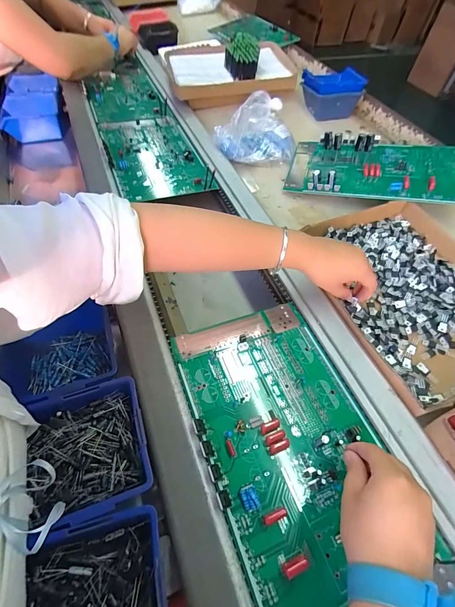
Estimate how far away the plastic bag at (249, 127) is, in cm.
64.2
